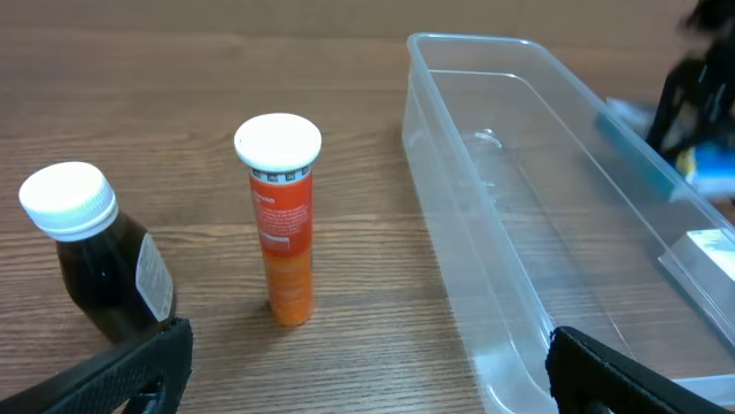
I can touch the white cap located at (64, 194) with my fingertips by moving 5 in to the left, 0 in up and 3 in forward.
